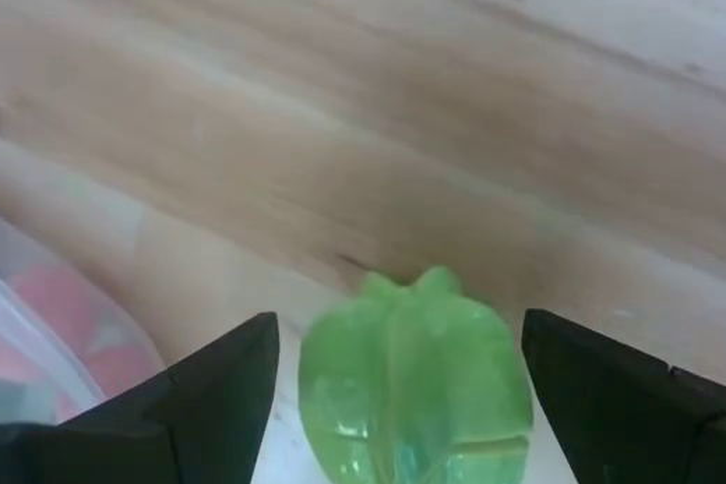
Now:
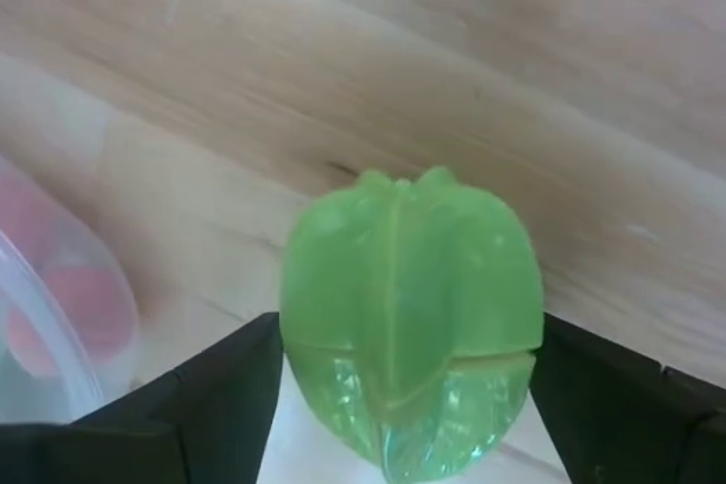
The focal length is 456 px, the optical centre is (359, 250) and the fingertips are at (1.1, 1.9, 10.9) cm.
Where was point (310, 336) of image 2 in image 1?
[328, 425]
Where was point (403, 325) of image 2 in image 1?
[407, 417]
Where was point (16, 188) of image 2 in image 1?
[61, 281]
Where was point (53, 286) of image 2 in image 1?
[93, 368]
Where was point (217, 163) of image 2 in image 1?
[239, 254]
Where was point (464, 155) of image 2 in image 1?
[464, 249]
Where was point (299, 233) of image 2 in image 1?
[313, 333]
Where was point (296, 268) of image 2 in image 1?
[312, 365]
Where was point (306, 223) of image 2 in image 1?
[319, 321]
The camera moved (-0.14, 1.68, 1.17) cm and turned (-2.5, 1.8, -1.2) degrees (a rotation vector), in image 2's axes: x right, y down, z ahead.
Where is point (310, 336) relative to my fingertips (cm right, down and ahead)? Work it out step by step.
In image 1: (328, 425)
Lens distortion: small
With the camera's turn undone = (328, 425) rotated by (2.5, -1.8, 1.2) degrees = (311, 402)
Shift in y = 402 - 336 = 66 px
Pixels from centre = 402 - 250 = 152 px
Depth = (focal length * move down - pixels from centre * move ahead) / shift = (456 * 1.68 - 152 * 1.17) / 66 = (766.08 - 177.84) / 66 = 588.24 / 66 = 8.9 cm
Right of the camera = (x - centre x) * depth / focal length = (310 - 359) * 8.9 / 456 = -1.0 cm
Down from the camera = (y - centre y) * depth / focal length = (336 - 250) * 8.9 / 456 = 1.7 cm
Offset = (right, down, depth) - fingertips = (-1.0, 1.7, 8.9) - (1.1, 1.9, 10.9) = (-2.1, -0.2, -2.0) cm
Between the fingers? maybe
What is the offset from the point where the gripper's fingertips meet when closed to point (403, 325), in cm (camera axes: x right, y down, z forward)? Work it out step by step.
In image 1: (407, 417)
Lens distortion: small
With the camera's turn undone = (407, 417) rotated by (2.5, -1.8, 1.2) degrees = (389, 395)
Shift in y = 395 - 325 = 70 px
Pixels from centre = 395 - 250 = 145 px
Depth = (focal length * move down - pixels from centre * move ahead) / shift = (456 * 1.68 - 145 * 1.17) / 70 = (766.08 - 169.65) / 70 = 596.43 / 70 = 8.5 cm
Right of the camera = (x - centre x) * depth / focal length = (403 - 359) * 8.5 / 456 = 0.8 cm
Down from the camera = (y - centre y) * depth / focal length = (325 - 250) * 8.5 / 456 = 1.4 cm
Offset = (right, down, depth) - fingertips = (0.8, 1.4, 8.5) - (1.1, 1.9, 10.9) = (-0.3, -0.5, -2.4) cm
Between the fingers? maybe
